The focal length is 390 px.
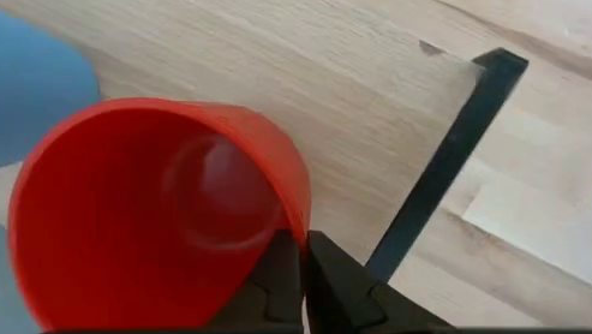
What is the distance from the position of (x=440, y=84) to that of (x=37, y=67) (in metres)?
0.170

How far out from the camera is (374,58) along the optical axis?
17.5 cm

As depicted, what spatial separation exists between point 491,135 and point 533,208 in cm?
6.5

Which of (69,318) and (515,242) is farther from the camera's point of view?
(515,242)

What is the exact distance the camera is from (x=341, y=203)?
0.609 feet

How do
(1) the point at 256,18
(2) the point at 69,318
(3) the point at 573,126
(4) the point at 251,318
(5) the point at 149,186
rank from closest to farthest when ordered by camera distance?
(4) the point at 251,318
(2) the point at 69,318
(5) the point at 149,186
(1) the point at 256,18
(3) the point at 573,126

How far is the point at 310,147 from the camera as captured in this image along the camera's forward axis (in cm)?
18.4

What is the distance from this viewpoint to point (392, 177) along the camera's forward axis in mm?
179

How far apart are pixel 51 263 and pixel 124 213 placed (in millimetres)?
37

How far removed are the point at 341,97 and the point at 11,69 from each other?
13.4cm

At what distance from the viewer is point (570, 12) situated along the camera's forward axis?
28.4cm

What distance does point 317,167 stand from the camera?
0.185m

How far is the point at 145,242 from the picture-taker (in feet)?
0.496

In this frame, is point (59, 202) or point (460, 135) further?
point (460, 135)

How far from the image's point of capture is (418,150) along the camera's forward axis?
175 millimetres

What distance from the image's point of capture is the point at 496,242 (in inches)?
12.37

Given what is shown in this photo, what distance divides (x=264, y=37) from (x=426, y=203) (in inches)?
4.06

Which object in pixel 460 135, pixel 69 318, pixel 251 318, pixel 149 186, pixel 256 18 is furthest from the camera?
pixel 256 18

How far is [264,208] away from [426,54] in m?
0.097

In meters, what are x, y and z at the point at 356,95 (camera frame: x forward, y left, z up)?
(0.178, -0.027, 0.032)

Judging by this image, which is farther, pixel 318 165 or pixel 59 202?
pixel 318 165

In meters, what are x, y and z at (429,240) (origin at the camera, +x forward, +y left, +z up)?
(0.323, -0.108, -0.061)

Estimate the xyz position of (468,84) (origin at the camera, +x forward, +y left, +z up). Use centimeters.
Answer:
(16.9, -7.2, 3.4)
